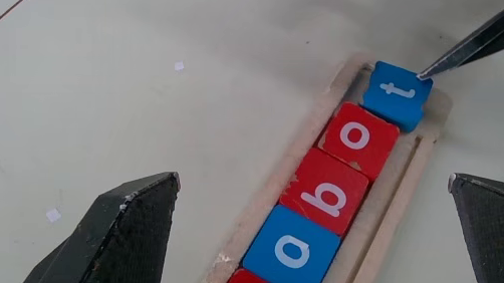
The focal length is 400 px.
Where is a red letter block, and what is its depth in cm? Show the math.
Pixel: (357, 136)
Endpoints: (329, 124), (388, 156)
Apparent span = √((388 - 329)² + (156 - 124)²) = 67 px
Real span ≈ 3.0 cm
Distance = focal length · real span / apparent span = 400 · 3.0 / 67 = 17.9 cm
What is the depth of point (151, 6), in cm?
21.2
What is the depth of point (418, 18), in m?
0.228
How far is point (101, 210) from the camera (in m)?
0.073
